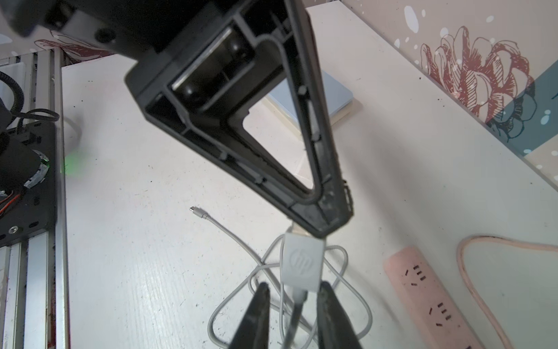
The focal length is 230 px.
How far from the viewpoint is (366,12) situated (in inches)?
24.52

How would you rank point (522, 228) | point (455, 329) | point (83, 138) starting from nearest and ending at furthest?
point (455, 329) < point (522, 228) < point (83, 138)

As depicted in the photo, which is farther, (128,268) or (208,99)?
(128,268)

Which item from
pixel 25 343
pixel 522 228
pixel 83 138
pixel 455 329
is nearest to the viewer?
pixel 455 329

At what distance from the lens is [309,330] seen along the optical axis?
10.92 inches

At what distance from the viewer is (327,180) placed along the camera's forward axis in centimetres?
8.2

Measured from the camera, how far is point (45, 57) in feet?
1.652

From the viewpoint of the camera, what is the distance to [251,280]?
0.985 ft

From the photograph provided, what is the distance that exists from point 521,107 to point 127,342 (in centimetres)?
70.8

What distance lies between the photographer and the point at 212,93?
8.7 centimetres

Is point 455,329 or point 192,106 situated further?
point 455,329

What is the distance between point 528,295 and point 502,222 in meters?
0.094

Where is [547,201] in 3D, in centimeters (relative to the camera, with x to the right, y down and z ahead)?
(44.3, 4.1, 35.5)

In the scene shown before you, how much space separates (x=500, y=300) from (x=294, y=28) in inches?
16.15

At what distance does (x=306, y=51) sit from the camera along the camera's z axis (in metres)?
0.070

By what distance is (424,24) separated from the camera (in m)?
0.502

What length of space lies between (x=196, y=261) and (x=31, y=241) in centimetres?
22.3

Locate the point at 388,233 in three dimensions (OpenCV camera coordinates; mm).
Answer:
(161, 80, 331)

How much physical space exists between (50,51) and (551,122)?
1.005 metres

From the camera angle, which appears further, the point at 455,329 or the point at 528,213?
the point at 528,213

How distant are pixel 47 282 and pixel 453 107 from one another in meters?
0.714

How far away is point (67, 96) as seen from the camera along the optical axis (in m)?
0.453

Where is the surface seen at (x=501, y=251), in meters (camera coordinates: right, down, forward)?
(0.321, 0.104, 0.318)
